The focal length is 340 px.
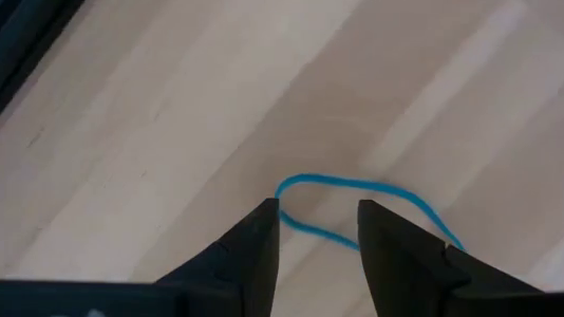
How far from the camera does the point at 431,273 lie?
63 mm

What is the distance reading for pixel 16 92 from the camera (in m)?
0.157

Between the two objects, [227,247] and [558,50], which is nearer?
[227,247]

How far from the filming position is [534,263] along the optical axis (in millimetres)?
156

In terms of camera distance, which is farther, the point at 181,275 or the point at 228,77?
the point at 228,77

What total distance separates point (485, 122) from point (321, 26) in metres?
0.083

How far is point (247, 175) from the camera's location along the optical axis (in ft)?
0.514

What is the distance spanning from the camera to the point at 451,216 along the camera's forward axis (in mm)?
155

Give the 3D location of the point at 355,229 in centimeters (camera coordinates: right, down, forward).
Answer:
(3.4, 3.3, 15.7)

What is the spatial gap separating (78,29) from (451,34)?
16.6 cm

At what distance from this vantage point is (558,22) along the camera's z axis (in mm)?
146

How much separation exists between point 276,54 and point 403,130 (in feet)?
0.216

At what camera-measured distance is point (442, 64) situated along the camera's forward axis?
0.149 metres

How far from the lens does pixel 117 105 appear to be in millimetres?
155

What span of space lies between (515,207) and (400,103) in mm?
70

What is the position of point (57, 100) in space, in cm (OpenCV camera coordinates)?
(-10.4, -2.7, 15.6)

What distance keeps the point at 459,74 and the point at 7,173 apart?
214 mm

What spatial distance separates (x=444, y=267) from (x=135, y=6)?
157mm

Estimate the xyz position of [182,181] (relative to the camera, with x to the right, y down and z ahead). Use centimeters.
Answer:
(-4.6, 1.0, 15.8)

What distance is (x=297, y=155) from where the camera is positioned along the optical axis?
6.10 inches

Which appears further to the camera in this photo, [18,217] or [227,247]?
[18,217]
